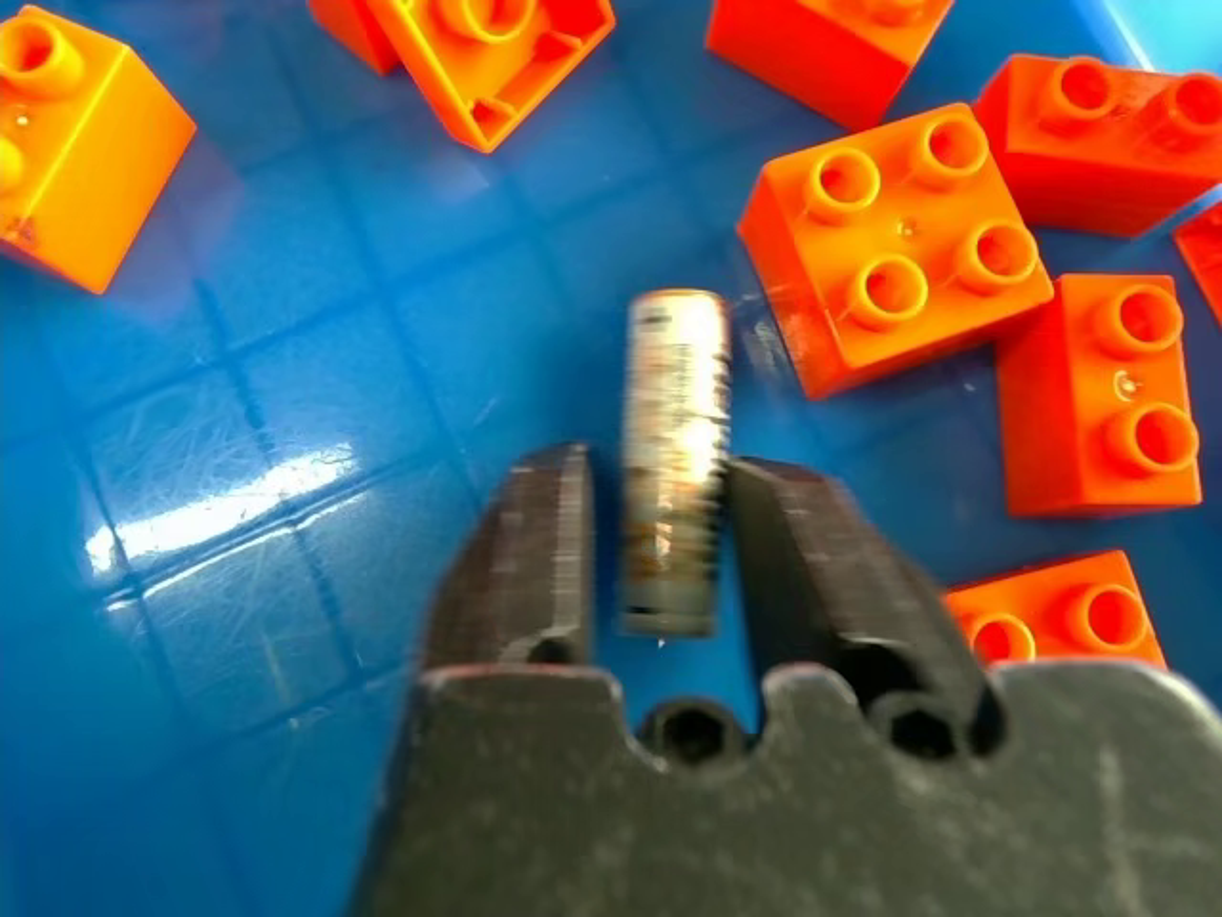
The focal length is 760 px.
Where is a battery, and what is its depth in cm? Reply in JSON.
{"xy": [674, 461], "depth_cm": 10.2}
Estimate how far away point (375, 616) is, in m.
0.11
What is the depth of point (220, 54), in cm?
12.5
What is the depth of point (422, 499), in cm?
11.3
